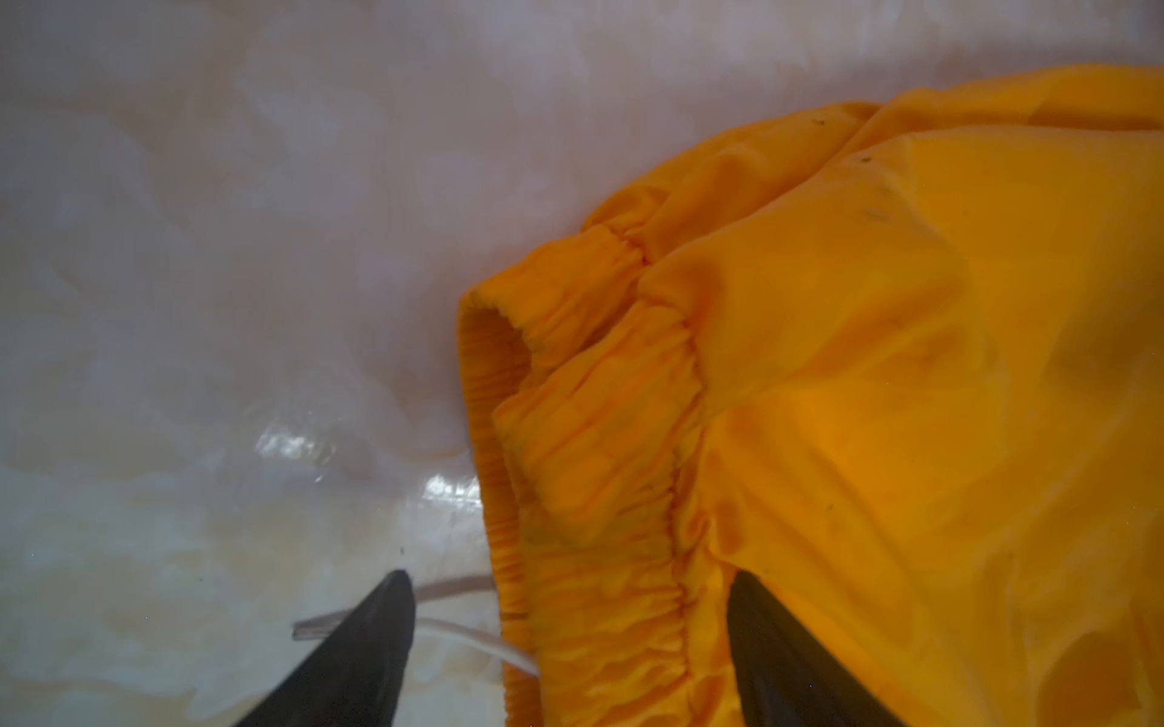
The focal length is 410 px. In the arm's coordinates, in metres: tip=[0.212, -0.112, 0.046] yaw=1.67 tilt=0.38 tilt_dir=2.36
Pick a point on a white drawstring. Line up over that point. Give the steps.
White drawstring: at (479, 643)
Going straight down, the gripper lands at: (528, 504)
Offset right in the picture ≈ -0.018 m
Offset up in the picture ≈ -0.045 m
Picture right, in the arm's axes = (cos(yaw), sin(yaw)) = (cos(1.67), sin(1.67)) = (-0.099, 0.995)
Picture up, in the arm's axes = (-sin(yaw), cos(yaw)) = (-0.995, -0.099)
Move = offset right · picture right + offset up · picture up = -0.018 · (-0.099, 0.995) + (-0.045) · (-0.995, -0.099) = (0.047, -0.013) m
Goal = tip + move = (0.212, -0.112) + (0.047, -0.013) = (0.259, -0.125) m
Length of the move = √(0.047² + (-0.013)²) = 0.049 m
Lined up before the move (within 0.02 m)? 0.049 ≥ 0.02, so no
